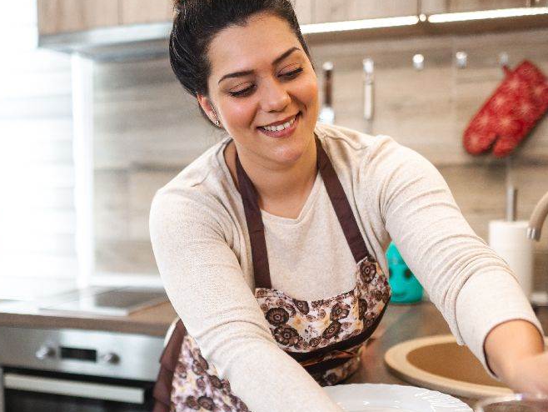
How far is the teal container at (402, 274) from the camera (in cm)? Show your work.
Edge pixels: (393, 242), (400, 304)
Real span ≈ 19.5 cm
Apparent span = √((400 − 393)² + (304 − 242)²) = 62 px
Focal length ≈ 760 px
Distance = focal length × real span ÷ apparent span = 760 × 19.5 ÷ 62 = 239.0 cm
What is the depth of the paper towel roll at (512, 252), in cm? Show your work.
Edge pixels: (526, 221), (526, 295)
Real span ≈ 21.1 cm
Apparent span = 295 − 221 = 74 px
Distance = focal length × real span ÷ apparent span = 760 × 21.1 ÷ 74 = 216.7 cm
